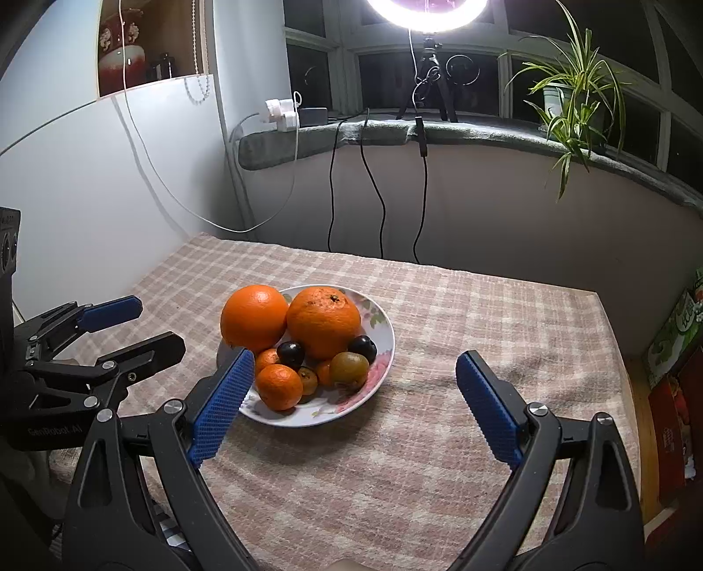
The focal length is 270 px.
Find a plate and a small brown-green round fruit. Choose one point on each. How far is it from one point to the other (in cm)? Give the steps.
Plate: pixel (328, 405), depth ≈ 20.1 cm
Small brown-green round fruit: pixel (347, 367), depth ≈ 20.6 cm
Gap across the image ≈ 3.6 cm
Depth gap = 20.6 − 20.1 = 0.5 cm
Total distance = √(gap across the image² + depth gap²) = √(3.6² + 0.5²) = 3.6 cm
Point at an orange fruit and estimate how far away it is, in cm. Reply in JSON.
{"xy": [252, 319], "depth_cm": 22.5}
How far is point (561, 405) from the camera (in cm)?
17.9
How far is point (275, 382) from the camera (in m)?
0.189
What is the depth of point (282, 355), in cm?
21.9
